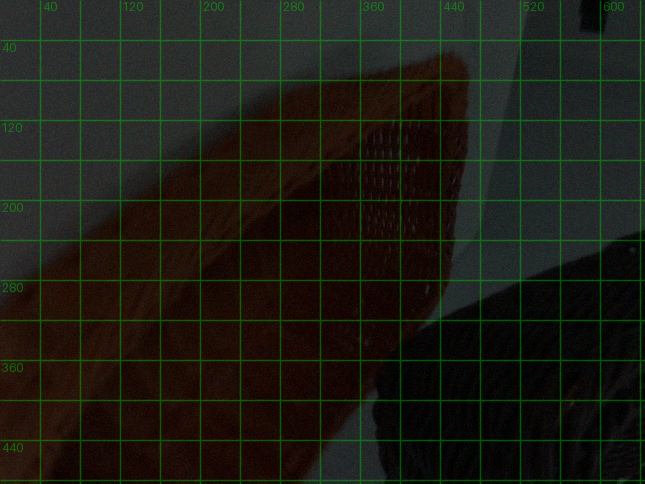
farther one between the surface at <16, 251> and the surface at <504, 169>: The surface at <504, 169>.
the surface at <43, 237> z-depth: 25.3 centimetres.
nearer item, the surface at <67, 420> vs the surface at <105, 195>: The surface at <67, 420>.
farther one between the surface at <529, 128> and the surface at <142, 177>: The surface at <529, 128>.
